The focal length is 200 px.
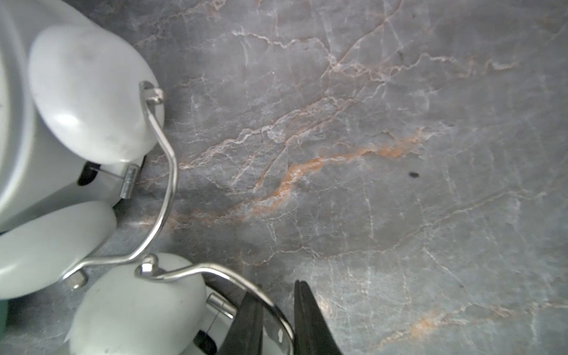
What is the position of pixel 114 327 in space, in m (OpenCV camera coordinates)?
(-0.060, 0.049, 0.069)

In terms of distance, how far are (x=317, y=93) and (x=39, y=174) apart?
0.12 m

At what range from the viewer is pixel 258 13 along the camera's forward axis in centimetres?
10.9

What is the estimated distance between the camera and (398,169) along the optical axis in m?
0.12

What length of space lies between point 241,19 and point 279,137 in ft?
0.21

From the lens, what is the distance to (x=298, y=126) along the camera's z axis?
4.49 inches

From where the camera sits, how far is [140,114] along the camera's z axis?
0.08m

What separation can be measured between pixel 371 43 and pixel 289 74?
4.6 centimetres

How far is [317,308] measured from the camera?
0.08 metres

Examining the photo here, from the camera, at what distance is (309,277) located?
0.398 ft

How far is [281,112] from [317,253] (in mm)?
79

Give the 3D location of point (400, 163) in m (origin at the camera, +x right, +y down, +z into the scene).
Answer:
(0.065, -0.007, 0.115)

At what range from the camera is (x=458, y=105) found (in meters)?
0.11

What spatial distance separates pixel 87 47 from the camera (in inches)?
2.55

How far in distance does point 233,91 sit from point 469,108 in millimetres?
129

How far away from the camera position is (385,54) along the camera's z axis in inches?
4.36

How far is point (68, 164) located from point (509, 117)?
0.21 meters

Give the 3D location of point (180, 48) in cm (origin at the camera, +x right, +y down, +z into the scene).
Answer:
(-5.8, -6.8, 11.1)
